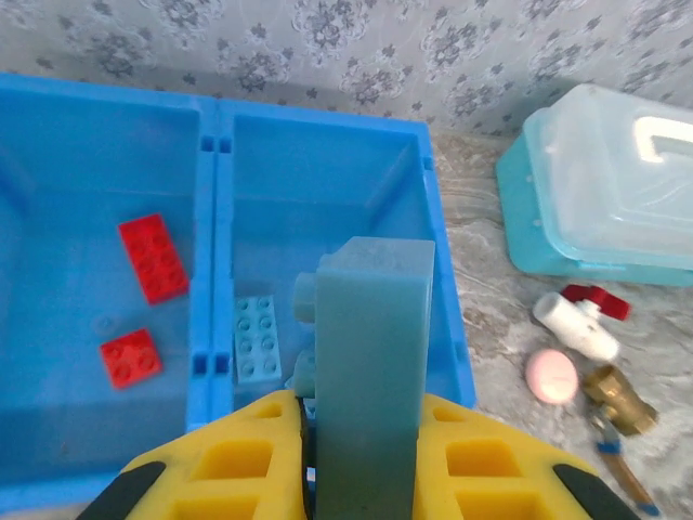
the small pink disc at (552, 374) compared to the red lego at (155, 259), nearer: The red lego
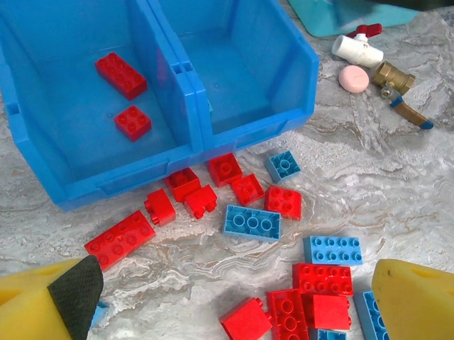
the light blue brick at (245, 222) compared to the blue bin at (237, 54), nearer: The light blue brick
